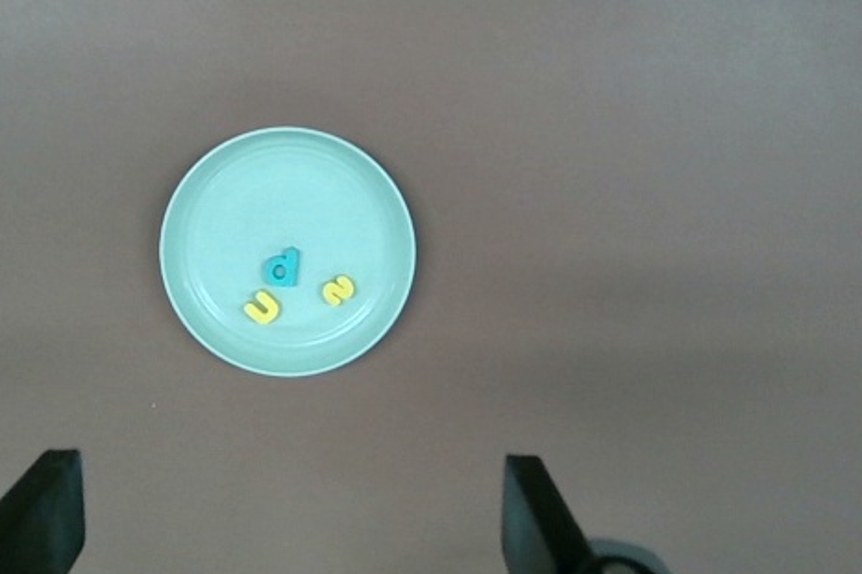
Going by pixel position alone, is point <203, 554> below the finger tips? yes
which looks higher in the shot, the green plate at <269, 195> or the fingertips the green plate at <269, 195>
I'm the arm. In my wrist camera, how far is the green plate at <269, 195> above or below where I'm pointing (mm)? up by 24
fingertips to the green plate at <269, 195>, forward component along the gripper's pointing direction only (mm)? 409
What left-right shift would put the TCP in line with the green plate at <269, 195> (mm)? left by 47
